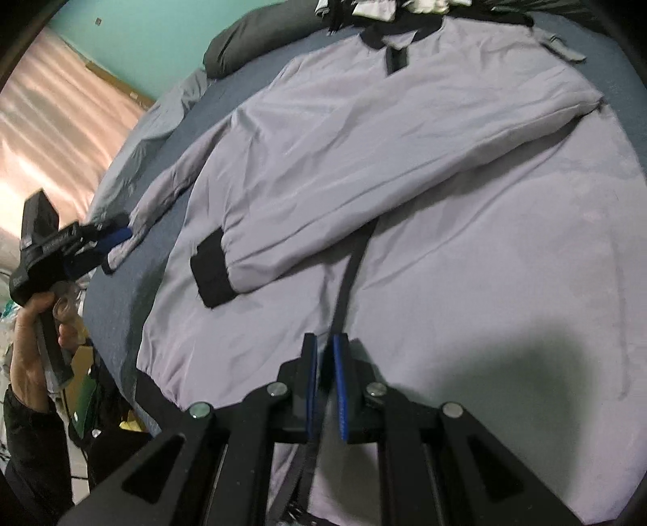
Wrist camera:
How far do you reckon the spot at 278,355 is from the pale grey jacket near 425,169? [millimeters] about 140 millimeters
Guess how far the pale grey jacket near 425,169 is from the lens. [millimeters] about 128 millimeters
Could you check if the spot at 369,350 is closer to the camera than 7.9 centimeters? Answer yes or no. no
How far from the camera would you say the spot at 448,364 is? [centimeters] about 10.0 centimeters
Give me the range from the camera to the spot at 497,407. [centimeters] about 7.9 centimeters
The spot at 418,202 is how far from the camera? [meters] about 0.145 meters
